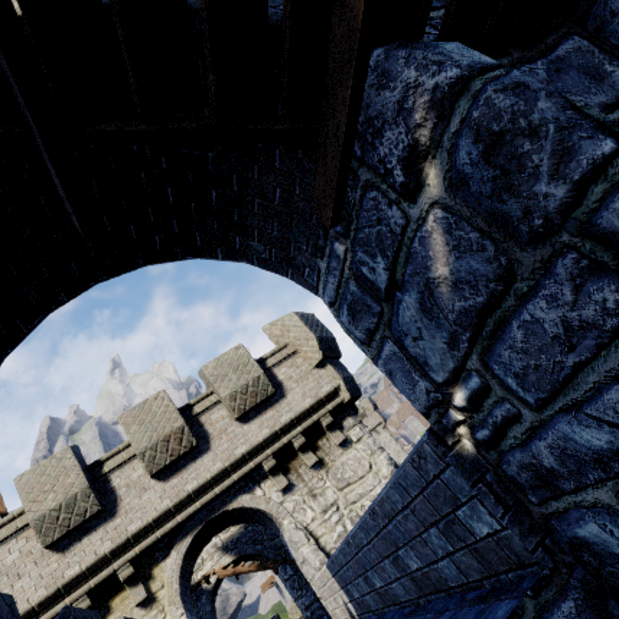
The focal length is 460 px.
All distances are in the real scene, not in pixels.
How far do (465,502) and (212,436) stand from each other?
34.2 feet

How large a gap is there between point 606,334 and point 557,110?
953 mm

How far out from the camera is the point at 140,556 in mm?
11436

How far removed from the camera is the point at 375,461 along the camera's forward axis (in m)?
13.2

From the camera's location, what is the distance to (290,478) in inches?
504

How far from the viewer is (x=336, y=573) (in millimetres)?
8340

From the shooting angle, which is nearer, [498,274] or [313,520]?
[498,274]

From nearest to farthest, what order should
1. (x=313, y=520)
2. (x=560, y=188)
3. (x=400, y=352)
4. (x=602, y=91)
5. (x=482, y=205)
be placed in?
(x=560, y=188)
(x=482, y=205)
(x=602, y=91)
(x=400, y=352)
(x=313, y=520)

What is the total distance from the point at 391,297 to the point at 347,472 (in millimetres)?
10907

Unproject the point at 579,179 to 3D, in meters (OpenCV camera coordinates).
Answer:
(1.03, -0.50, 1.71)

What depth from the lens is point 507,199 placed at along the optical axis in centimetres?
198

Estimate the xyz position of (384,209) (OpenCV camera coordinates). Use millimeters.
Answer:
(448, -599, 2688)

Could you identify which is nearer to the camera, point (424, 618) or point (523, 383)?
point (523, 383)

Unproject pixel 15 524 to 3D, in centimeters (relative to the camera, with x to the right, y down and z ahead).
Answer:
(-690, 499, 1131)

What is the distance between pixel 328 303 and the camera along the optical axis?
3899 mm

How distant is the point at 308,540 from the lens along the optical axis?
38.8 ft

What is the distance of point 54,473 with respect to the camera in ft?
37.7

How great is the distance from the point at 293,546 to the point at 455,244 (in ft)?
39.1

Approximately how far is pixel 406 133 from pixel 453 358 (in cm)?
139

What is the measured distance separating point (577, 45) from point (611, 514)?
2635mm

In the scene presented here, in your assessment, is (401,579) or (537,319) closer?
(537,319)

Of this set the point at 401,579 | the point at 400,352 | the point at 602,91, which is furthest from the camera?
the point at 401,579

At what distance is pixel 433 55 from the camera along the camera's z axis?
6.66ft
